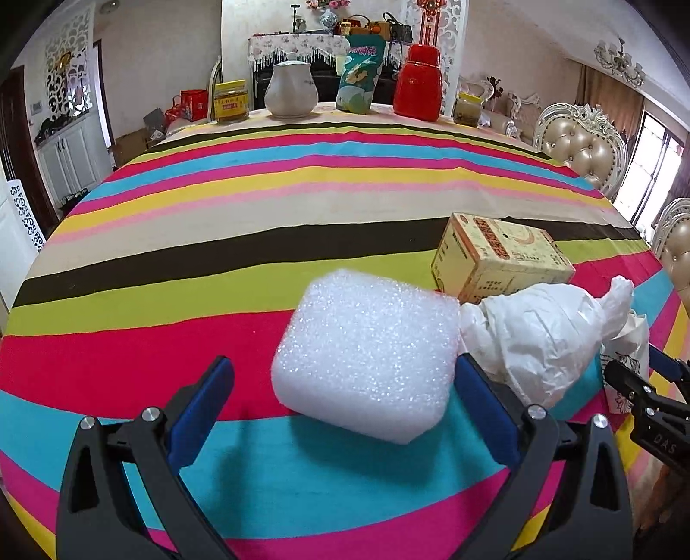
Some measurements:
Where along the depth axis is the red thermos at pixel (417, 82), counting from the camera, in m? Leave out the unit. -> 0.576
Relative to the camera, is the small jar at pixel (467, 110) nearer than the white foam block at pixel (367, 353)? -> No.
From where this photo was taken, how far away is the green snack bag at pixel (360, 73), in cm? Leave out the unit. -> 55.1
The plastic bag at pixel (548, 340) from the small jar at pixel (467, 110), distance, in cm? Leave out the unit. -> 88.0
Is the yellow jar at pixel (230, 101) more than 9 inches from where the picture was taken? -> Yes.
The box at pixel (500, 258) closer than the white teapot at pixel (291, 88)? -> Yes.
